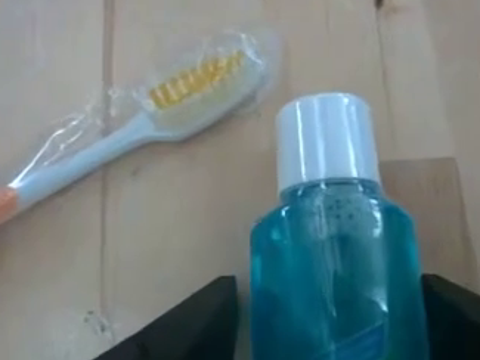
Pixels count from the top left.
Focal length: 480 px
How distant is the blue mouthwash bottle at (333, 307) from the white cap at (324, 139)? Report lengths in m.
0.035 m
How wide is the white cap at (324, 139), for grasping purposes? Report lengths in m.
0.021 m
